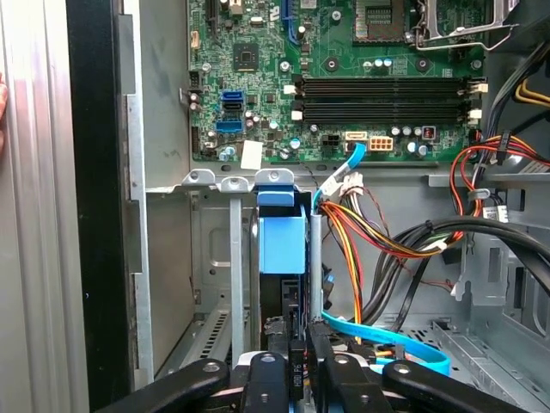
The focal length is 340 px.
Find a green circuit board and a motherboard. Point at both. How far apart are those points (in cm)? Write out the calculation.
Green circuit board: at (239, 52), depth ≈ 28.7 cm
Motherboard: at (306, 77), depth ≈ 28.2 cm
Offset across the image ≈ 6.1 cm
Depth offset = 28.7 − 28.2 = 0.5 cm
Total distance = √(offset across the image² + depth offset²) = √(6.1² + 0.5²) = 6.1 cm
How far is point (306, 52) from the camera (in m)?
0.286
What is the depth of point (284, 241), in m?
0.157
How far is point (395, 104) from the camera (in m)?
0.282
